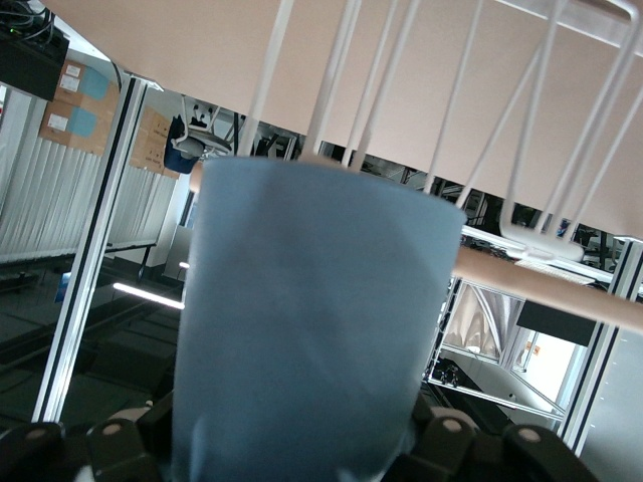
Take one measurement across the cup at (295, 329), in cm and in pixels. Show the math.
True size ≈ 6.9 cm
Edges: (181, 312), (430, 351)
Size in the image = √((430 - 181)² + (351 - 312)²) = 252 px
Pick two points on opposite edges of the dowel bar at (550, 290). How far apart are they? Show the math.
True size ≈ 1.4 cm
Edges: (546, 305), (555, 276)
Size in the image = √((555 - 546)² + (305 - 276)²) = 30 px
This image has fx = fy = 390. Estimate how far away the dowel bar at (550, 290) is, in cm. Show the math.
Distance from the camera = focal length · true size / size in the image = 390 · 1.4 / 30 = 18.2 cm
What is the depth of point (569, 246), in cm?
12.9
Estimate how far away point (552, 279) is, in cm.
17.5
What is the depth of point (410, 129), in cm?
58.4
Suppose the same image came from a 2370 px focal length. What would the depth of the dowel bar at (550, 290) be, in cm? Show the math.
Distance from the camera = focal length · true size / size in the image = 2370 · 1.4 / 30 = 110.6 cm
